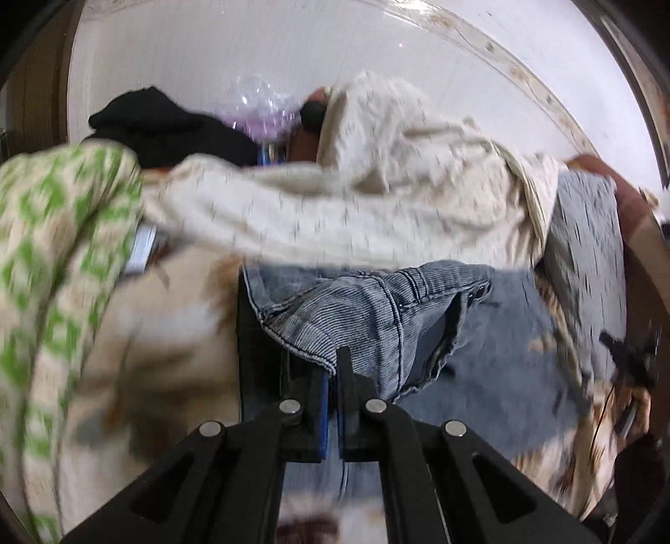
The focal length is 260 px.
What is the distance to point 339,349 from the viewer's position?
0.105 meters

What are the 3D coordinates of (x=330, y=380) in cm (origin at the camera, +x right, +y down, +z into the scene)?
(0.0, 3.7, 9.7)

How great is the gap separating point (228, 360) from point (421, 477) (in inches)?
8.14

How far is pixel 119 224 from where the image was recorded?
208 mm

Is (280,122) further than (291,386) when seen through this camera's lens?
Yes

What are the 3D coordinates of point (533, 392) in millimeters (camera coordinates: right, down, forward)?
(327, 169, 292)

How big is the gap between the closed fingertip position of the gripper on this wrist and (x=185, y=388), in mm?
146

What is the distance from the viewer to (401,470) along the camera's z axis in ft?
0.164

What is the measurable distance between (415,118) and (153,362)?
0.520 m

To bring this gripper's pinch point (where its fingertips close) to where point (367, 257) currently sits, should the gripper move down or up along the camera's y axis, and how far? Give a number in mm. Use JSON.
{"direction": "up", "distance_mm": 78}

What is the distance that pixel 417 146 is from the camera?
39.6 centimetres

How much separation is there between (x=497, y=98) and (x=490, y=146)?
291mm

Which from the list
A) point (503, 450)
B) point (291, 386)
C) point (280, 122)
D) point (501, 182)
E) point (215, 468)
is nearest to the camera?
point (215, 468)

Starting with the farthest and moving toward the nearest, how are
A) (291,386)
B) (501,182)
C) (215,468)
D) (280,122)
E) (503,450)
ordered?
(501,182), (280,122), (503,450), (291,386), (215,468)

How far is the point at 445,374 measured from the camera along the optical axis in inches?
10.86

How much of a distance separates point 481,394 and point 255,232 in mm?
357

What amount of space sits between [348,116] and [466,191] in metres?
0.305

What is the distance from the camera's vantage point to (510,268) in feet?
1.588

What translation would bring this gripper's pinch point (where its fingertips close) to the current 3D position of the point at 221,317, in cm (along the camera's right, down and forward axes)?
(-11.1, -0.4, 11.4)

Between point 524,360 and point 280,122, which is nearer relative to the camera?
point 524,360

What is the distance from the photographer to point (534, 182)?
43.6cm

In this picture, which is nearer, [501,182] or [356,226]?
[356,226]

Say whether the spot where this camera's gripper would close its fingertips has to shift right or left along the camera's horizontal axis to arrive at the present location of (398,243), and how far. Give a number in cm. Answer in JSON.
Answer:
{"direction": "right", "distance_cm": 11.2}

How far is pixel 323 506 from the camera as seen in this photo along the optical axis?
152mm

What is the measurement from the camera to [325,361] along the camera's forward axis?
101 millimetres

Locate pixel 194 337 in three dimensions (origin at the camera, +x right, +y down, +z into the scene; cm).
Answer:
(-13.1, 4.8, 21.9)

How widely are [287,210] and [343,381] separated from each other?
30.2cm
